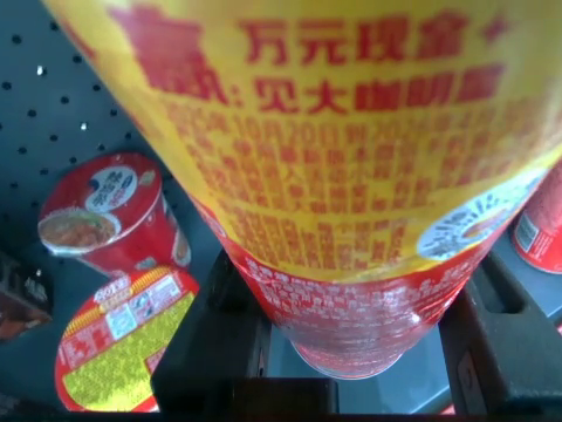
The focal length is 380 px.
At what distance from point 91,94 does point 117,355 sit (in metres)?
0.195

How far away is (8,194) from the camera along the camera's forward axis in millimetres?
331

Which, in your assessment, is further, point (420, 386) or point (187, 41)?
point (420, 386)

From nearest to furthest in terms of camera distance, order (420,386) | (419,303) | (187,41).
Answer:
(187,41) → (419,303) → (420,386)

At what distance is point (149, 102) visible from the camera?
4.1 centimetres

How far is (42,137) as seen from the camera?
1.030 ft

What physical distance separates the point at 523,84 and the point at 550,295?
0.348 m

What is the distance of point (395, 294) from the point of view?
0.060 m

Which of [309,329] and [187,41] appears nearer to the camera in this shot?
[187,41]

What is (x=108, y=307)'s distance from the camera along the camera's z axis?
254 mm

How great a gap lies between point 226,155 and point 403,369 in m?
0.301

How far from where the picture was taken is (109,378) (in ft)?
0.740

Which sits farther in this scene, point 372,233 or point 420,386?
point 420,386

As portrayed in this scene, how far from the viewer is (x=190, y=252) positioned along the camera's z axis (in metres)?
0.391

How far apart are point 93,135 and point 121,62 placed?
32.7 centimetres

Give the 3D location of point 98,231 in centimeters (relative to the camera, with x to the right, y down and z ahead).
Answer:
(-13.2, 1.5, 29.6)

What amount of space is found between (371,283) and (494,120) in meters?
0.030

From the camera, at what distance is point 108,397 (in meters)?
0.219

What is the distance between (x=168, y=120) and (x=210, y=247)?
1.191 feet

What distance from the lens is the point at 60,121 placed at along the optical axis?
12.27 inches

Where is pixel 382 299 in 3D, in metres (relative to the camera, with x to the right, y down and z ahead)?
(0.016, 0.014, 0.061)

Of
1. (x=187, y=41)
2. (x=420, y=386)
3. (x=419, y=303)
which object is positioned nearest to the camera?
(x=187, y=41)

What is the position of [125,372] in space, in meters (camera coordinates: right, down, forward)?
(-0.087, 0.091, 0.226)
